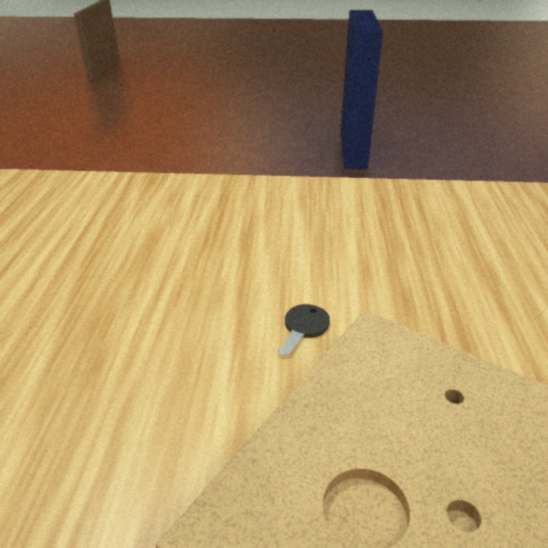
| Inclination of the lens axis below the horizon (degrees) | 36 |
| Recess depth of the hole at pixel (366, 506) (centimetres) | 0.6 |
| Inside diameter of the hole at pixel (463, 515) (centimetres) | 1.1 |
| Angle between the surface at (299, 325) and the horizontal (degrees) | 0 |
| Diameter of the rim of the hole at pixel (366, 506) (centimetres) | 2.8 |
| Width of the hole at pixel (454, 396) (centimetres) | 0.8 |
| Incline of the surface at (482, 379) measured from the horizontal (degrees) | 0 |
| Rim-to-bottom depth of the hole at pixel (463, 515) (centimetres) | 0.6 |
